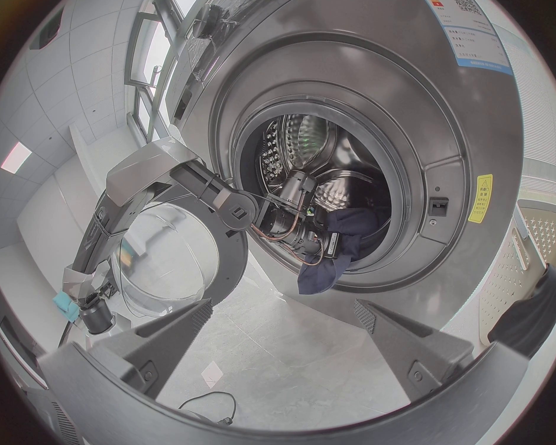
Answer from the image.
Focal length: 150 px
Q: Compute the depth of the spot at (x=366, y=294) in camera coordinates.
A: 27.6 centimeters
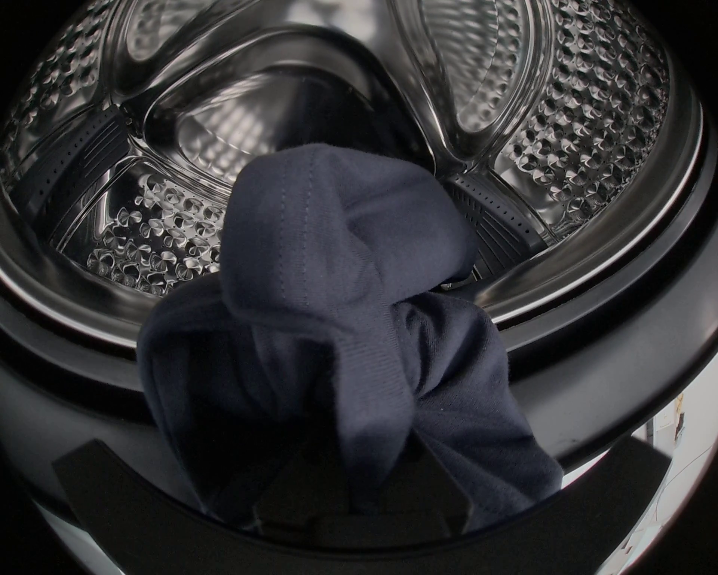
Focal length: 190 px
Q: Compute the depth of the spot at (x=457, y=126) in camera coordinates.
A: 17.7 centimeters
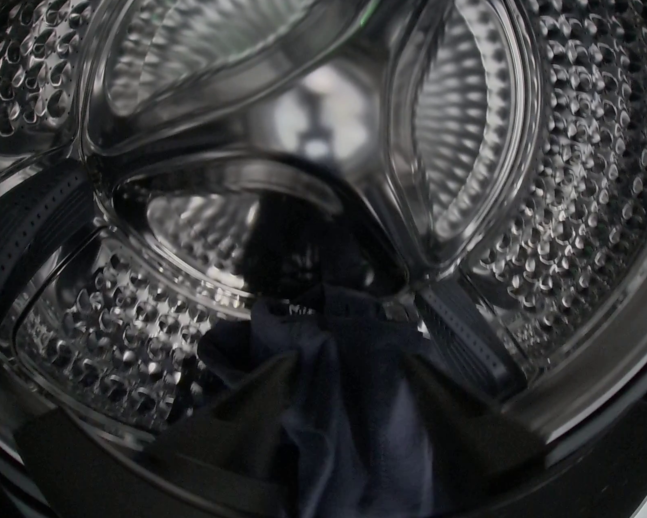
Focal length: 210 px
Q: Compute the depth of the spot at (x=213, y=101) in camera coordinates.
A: 12.8 centimeters
